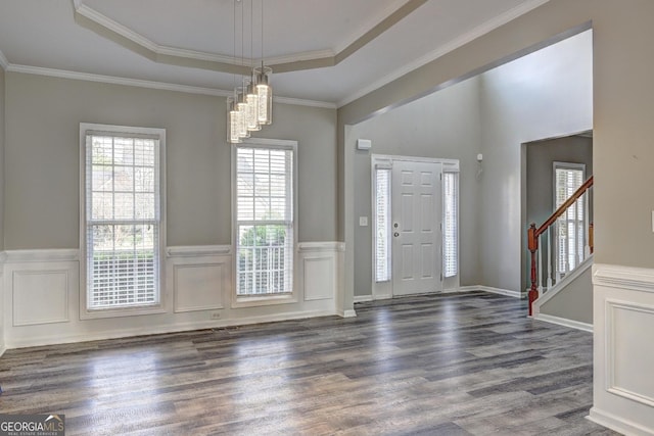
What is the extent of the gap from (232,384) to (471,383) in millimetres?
1783

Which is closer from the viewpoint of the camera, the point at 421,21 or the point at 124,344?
the point at 421,21

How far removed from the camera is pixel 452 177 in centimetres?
741

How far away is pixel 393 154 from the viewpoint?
6.87m

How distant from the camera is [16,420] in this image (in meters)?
2.69

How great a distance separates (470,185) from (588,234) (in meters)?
2.20

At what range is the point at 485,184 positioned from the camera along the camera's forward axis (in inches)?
295

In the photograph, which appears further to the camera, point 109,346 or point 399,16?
point 109,346

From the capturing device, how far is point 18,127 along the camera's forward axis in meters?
4.28

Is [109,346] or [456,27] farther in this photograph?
[109,346]

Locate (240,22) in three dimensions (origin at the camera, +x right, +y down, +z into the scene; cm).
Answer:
(-70, -159, 367)

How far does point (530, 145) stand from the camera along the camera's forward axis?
7.05m

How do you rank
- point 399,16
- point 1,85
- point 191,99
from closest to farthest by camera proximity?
point 399,16 → point 1,85 → point 191,99

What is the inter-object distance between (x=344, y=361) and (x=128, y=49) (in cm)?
330

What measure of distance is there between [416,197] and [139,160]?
4.12 m

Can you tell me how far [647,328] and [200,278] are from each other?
4.08m

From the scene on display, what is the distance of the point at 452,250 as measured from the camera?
7.41m

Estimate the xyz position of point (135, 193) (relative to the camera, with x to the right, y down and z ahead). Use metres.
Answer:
(-2.01, -0.26, 4.73)

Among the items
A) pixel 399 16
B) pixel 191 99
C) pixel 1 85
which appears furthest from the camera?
pixel 191 99

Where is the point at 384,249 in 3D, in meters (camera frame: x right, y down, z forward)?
(0.87, 0.48, 6.81)

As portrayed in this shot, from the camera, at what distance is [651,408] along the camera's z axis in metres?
2.42

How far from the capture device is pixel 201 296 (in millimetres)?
5043

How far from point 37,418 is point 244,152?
327 cm
